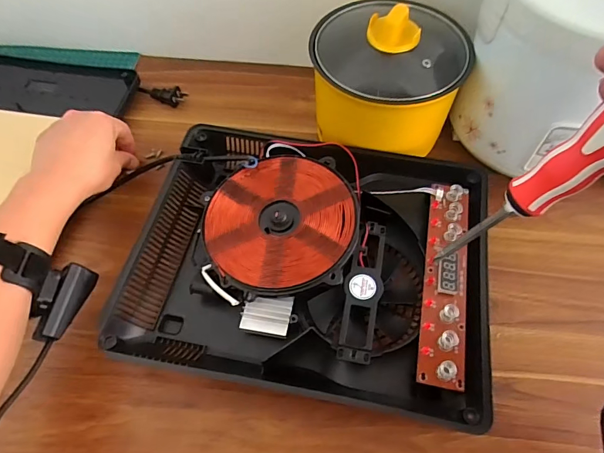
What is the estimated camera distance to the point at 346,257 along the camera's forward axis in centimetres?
37.8

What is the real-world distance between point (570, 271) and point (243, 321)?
34.6 cm

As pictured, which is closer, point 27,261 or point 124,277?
point 27,261

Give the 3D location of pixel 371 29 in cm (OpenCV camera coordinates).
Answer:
(7.4, -20.6, 42.3)

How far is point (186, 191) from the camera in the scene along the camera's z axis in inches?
18.06

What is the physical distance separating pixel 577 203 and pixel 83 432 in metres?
0.59

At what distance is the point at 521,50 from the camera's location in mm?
393

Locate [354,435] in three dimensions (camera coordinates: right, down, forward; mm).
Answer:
(47, 184, 345)

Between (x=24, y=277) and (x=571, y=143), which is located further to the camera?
(x=24, y=277)

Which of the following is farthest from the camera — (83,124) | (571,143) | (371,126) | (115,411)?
(371,126)

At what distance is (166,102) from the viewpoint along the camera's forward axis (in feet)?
1.88

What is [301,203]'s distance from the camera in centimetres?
41.4

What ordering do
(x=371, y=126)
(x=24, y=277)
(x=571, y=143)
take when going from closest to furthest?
(x=571, y=143), (x=24, y=277), (x=371, y=126)

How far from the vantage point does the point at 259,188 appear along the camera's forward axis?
0.43 metres

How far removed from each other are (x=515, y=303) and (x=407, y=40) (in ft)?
0.96

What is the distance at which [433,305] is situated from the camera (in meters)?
0.36

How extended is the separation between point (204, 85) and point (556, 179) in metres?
0.51

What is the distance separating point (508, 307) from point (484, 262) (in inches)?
2.62

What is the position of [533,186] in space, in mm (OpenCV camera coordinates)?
(127, -22, 214)

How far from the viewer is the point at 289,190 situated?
0.42 meters

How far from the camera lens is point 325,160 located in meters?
0.44

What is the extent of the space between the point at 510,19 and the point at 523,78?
61 millimetres

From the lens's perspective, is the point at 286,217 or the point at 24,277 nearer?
the point at 24,277
